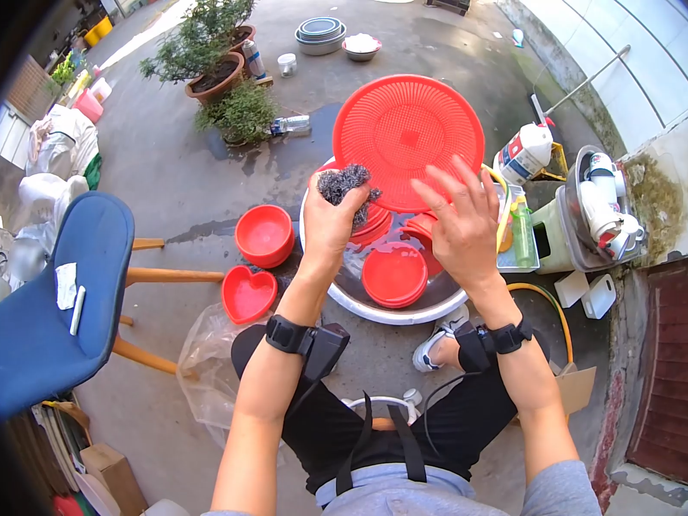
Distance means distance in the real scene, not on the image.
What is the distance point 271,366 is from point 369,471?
0.28m

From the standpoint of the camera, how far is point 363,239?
0.71 metres

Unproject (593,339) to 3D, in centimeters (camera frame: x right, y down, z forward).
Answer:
(102.5, 33.6, 68.7)

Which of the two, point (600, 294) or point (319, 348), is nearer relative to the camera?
point (319, 348)

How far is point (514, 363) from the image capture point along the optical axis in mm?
261

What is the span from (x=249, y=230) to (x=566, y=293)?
3.703 feet

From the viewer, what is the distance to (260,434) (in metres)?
0.24

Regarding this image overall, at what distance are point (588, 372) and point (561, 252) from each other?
1.327 feet

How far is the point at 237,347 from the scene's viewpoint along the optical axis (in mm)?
358

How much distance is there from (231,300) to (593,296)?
1303mm

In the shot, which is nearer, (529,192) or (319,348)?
(319,348)

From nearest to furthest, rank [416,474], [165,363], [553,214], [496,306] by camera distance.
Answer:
[496,306], [416,474], [553,214], [165,363]

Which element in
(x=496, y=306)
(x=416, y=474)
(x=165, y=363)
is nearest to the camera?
(x=496, y=306)

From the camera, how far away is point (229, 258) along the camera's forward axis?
86.2cm

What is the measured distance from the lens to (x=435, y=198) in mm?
276

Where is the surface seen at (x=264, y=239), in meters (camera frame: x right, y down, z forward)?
(-0.245, -0.058, 0.791)

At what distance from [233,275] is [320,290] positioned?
57.0cm

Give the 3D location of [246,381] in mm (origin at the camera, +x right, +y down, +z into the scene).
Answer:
(-122, 147, 281)

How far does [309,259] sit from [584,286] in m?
1.06

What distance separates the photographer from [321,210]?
29.8 cm

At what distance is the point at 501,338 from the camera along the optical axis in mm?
269

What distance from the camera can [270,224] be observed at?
0.80m

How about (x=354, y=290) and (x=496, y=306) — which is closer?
(x=496, y=306)
